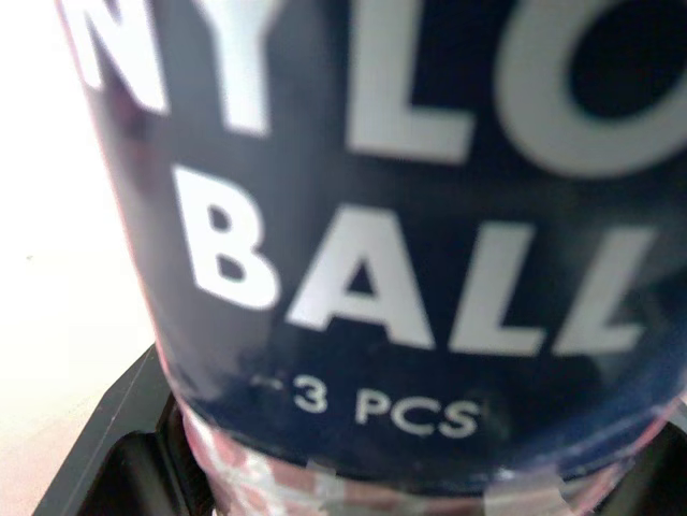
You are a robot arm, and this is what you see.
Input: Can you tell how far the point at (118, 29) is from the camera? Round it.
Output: As far as I can tell, the point at (118, 29) is 4 centimeters from the camera.
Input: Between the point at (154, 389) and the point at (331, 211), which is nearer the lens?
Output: Of the point at (331, 211) and the point at (154, 389), the lower depth value goes to the point at (331, 211).
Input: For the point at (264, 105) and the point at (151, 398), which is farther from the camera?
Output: Out of the point at (264, 105) and the point at (151, 398), the one further from the camera is the point at (151, 398).
